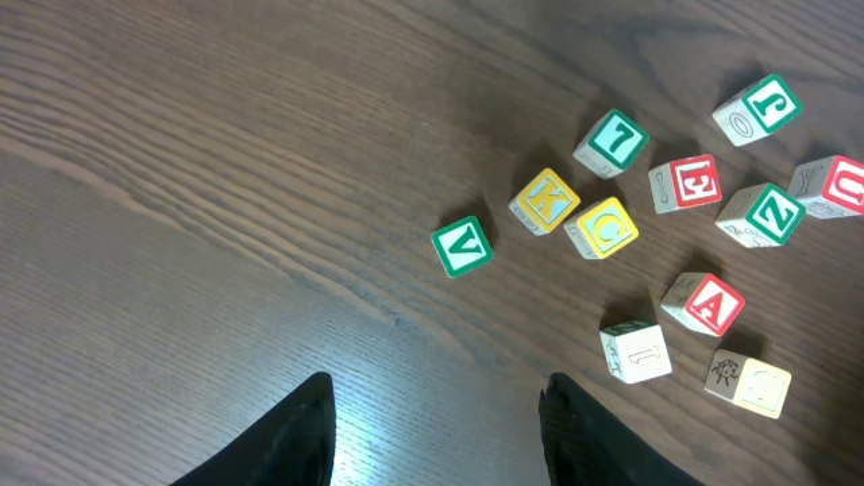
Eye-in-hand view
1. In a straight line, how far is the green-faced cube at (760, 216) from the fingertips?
10.8 inches.
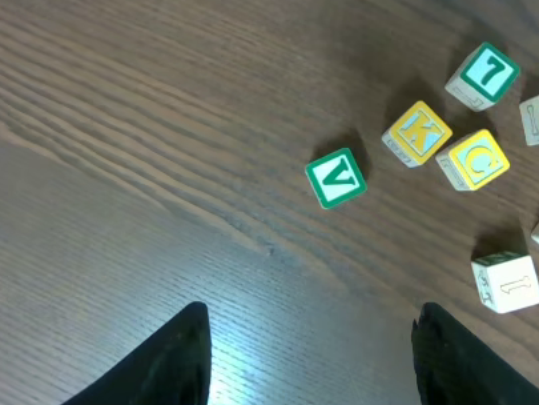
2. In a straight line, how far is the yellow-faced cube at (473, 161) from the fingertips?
8.2 inches.
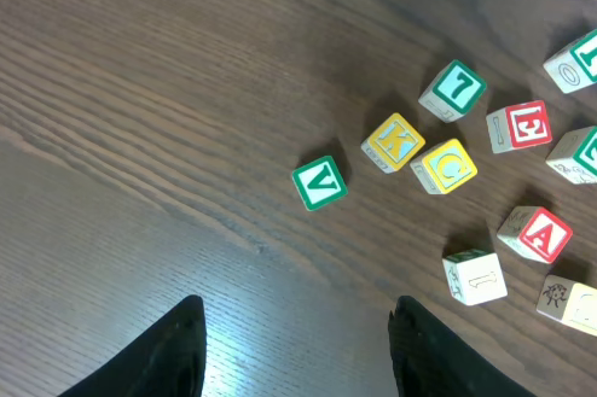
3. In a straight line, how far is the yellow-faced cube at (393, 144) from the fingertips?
7.8 inches.
